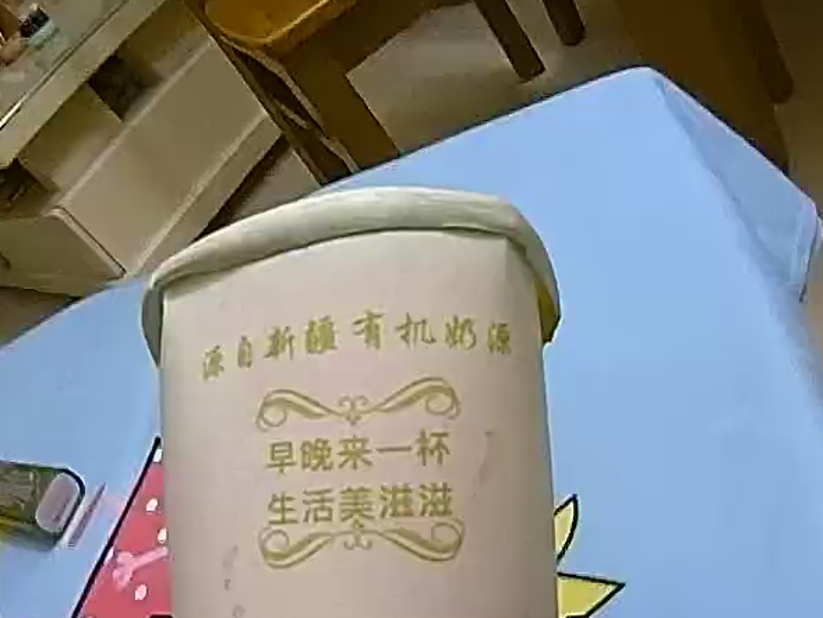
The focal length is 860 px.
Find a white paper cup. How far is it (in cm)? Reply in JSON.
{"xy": [349, 350], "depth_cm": 9.9}
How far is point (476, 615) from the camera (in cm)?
9.8
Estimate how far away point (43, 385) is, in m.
0.465
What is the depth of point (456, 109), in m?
1.346
